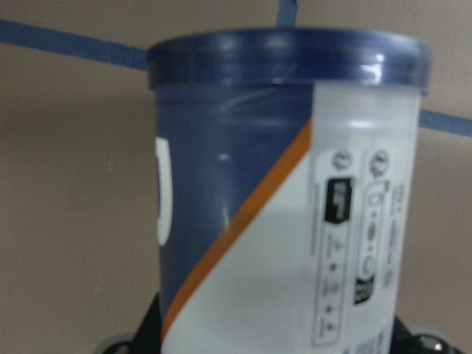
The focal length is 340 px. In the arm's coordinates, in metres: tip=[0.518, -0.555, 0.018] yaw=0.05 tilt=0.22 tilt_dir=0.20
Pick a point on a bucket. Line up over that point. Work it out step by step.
Bucket: at (287, 127)
Spot straight below the gripper: (252, 286)
Offset right in the picture ≈ -0.016 m (as if seen from straight overhead; perspective puts the point's pixel right of the landing spot)
Offset up in the picture ≈ 0.075 m
Picture right, in the arm's axes = (cos(yaw), sin(yaw)) = (cos(0.05), sin(0.05)) = (0.999, 0.050)
Picture up, in the arm's axes = (-sin(yaw), cos(yaw)) = (-0.050, 0.999)
Move = offset right × picture right + offset up × picture up = -0.016 × (0.999, 0.050) + 0.075 × (-0.050, 0.999) = (-0.020, 0.074) m
Target = tip + move = (0.518, -0.555) + (-0.020, 0.074) = (0.498, -0.481) m
Length of the move = √((-0.020)² + 0.074²) = 0.077 m
Lined up to begin with (within 0.02 m)? 0.077 ≥ 0.02, so no
